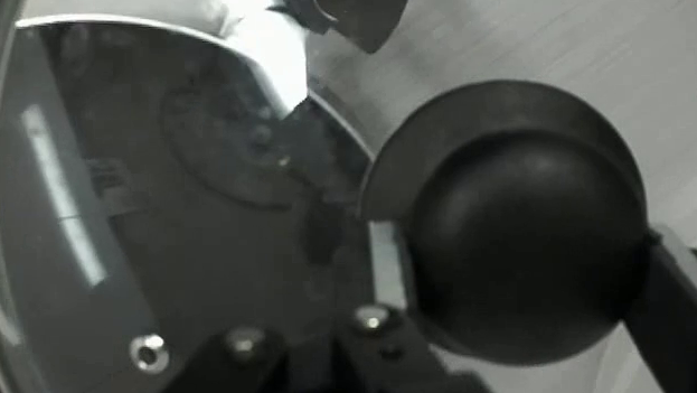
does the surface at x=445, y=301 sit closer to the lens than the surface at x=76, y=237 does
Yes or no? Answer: yes
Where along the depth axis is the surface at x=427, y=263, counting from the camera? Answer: 0.145 meters
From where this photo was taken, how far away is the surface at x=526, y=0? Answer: 0.387 meters
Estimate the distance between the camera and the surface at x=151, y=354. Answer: 0.200 meters
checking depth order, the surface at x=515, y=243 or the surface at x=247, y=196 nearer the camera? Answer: the surface at x=515, y=243
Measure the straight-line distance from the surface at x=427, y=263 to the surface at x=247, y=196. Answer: 0.060 meters
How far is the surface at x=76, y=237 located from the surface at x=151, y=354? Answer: 0.033 meters
